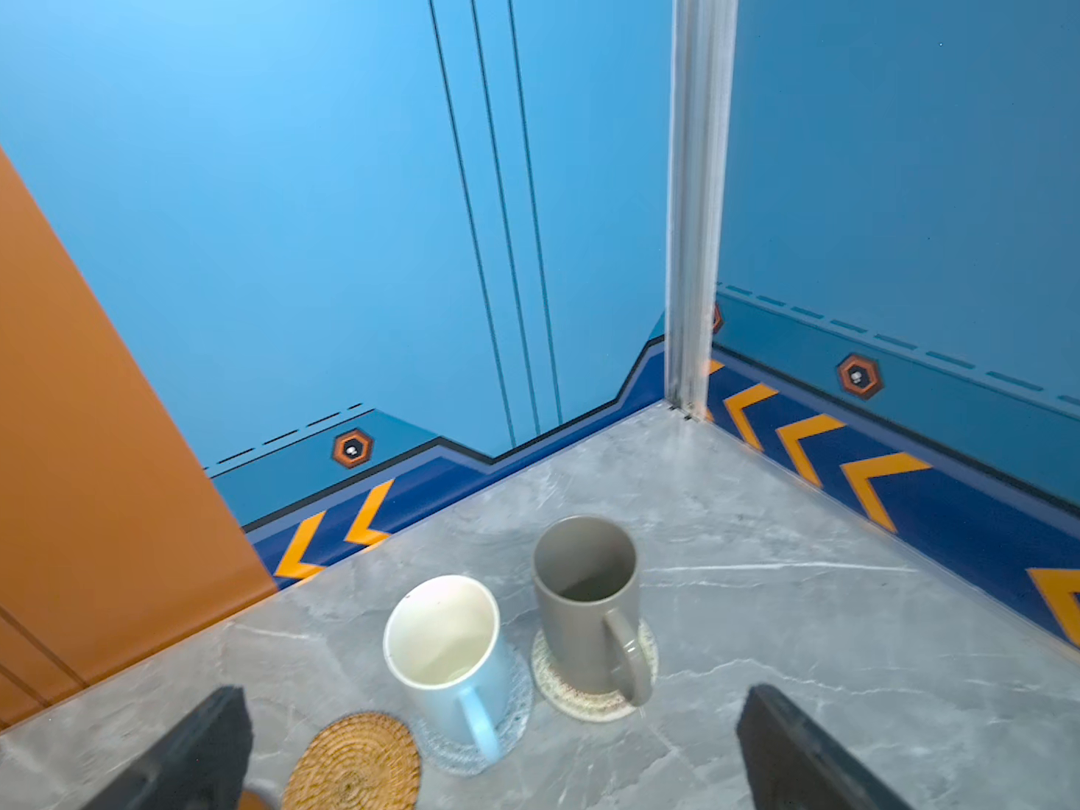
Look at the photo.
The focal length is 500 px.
the light blue cup depth (from camera): 39.9 centimeters
the grey mug span across: 7.0 centimeters
